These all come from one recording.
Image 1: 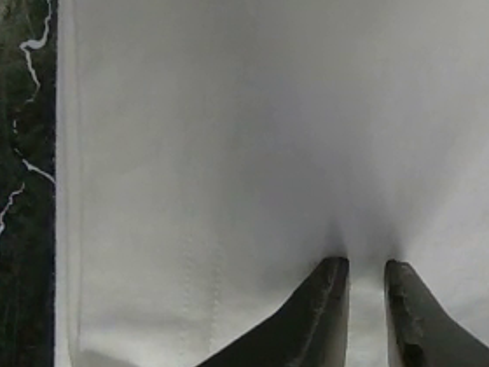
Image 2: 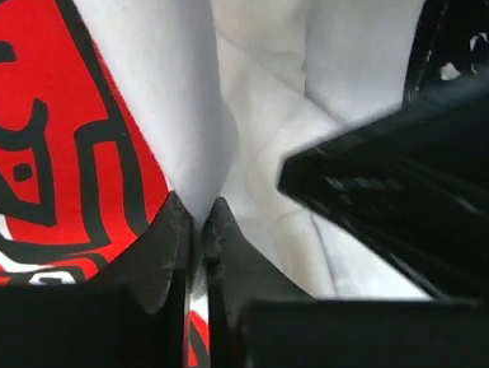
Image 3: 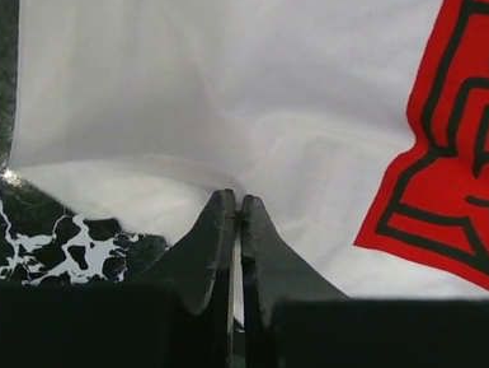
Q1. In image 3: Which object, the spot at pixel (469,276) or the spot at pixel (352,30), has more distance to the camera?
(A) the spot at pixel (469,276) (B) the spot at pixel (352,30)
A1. (A) the spot at pixel (469,276)

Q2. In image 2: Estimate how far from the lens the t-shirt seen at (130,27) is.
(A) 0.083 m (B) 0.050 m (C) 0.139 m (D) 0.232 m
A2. (C) 0.139 m

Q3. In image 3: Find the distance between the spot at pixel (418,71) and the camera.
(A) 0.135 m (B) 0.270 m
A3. (B) 0.270 m

